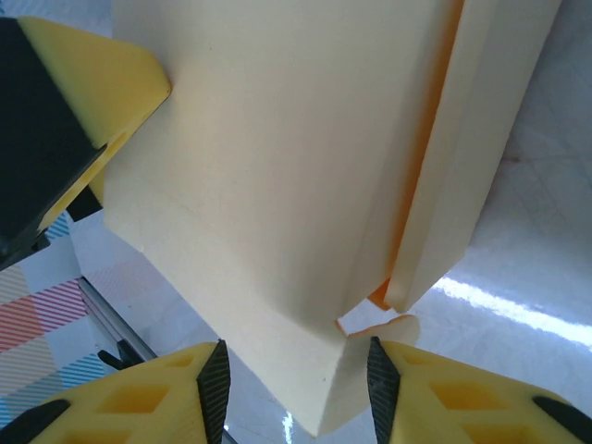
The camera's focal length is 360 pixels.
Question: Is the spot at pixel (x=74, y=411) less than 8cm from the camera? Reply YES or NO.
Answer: YES

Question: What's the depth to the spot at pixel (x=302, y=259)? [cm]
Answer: around 9.0cm

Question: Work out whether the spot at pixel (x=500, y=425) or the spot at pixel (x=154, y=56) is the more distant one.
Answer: the spot at pixel (x=154, y=56)

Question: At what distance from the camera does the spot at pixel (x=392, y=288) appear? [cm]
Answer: around 8.5cm

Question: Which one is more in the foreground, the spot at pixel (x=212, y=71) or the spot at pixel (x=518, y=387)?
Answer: the spot at pixel (x=518, y=387)

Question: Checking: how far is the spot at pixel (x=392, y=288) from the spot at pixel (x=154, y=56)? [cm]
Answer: around 10.2cm

